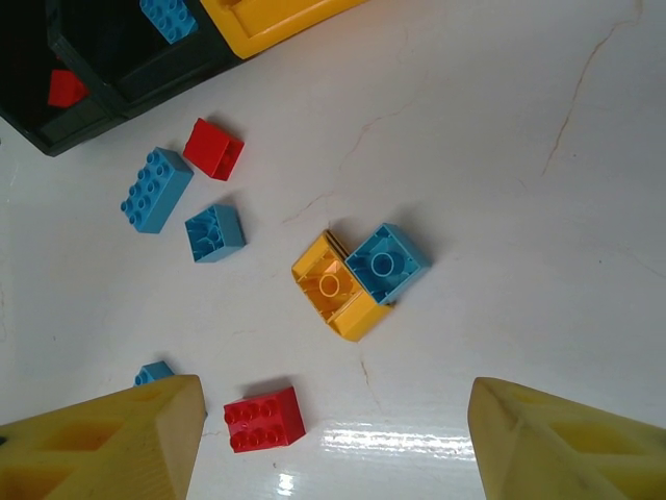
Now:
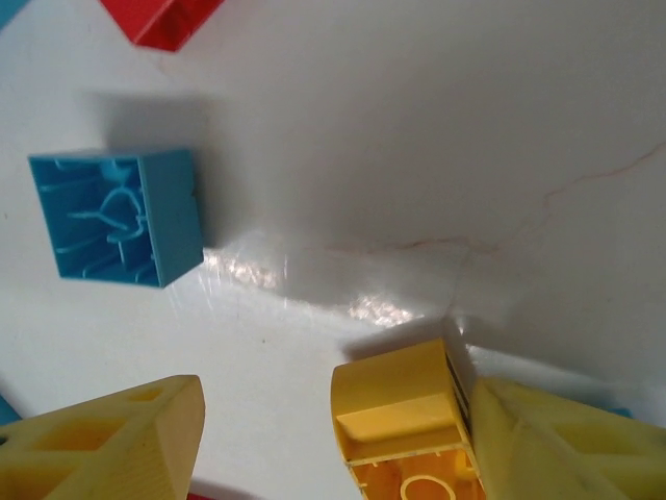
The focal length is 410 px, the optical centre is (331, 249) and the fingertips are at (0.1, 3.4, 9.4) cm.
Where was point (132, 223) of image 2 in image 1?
[217, 238]
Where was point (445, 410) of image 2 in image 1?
[326, 246]
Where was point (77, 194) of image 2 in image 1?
[200, 232]
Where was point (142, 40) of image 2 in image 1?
[214, 175]
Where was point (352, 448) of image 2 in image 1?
[297, 277]
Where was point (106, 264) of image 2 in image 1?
[209, 253]
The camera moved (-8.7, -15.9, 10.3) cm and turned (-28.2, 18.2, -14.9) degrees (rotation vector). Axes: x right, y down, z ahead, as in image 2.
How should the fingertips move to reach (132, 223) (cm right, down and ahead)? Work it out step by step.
Same point in image 1: (217, 238)
Lens distortion: small
Corrected for the turn = (217, 238) rotated by (28.2, -18.2, 14.9) degrees = (58, -73)
Disparity in y = -73 − 223 = -296 px
Pixels from centre = -73 − 249 = -322 px
Depth = (focal length × move down − pixels from centre × move ahead) / disparity = (410 × (-15.9) − (-322) × 10.3) / (-296) = (-6519 − (-3316.6)) / (-296) = -3202.4 / (-296) = 10.8 cm
Right of the camera = (x − centre x) × depth / focal length = (132 − 331) × 10.8 / 410 = -5.2 cm
Down from the camera = (y − centre y) × depth / focal length = (223 − 249) × 10.8 / 410 = -0.7 cm
Offset = (right, down, depth) − fingertips = (-5.2, -0.7, 10.8) − (0.1, 3.4, 9.4) = (-5.3, -4.1, 1.4) cm
Is that point where the fingertips would close? no
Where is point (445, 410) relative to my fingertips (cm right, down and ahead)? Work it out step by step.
Same point in image 1: (326, 246)
Lens distortion: small
Corrected for the turn = (326, 246) rotated by (28.2, -18.2, 14.9) degrees = (210, -3)
Disparity in y = -3 − 410 = -413 px
Pixels from centre = -3 − 249 = -252 px
Depth = (focal length × move down − pixels from centre × move ahead) / disparity = (410 × (-15.9) − (-252) × 10.3) / (-413) = (-6519 − (-2595.6)) / (-413) = -3923.4 / (-413) = 9.5 cm
Right of the camera = (x − centre x) × depth / focal length = (445 − 331) × 9.5 / 410 = 2.6 cm
Down from the camera = (y − centre y) × depth / focal length = (410 − 249) × 9.5 / 410 = 3.7 cm
Offset = (right, down, depth) − fingertips = (2.6, 3.7, 9.5) − (0.1, 3.4, 9.4) = (2.5, 0.3, 0.1) cm
Is that point where the fingertips would close? maybe
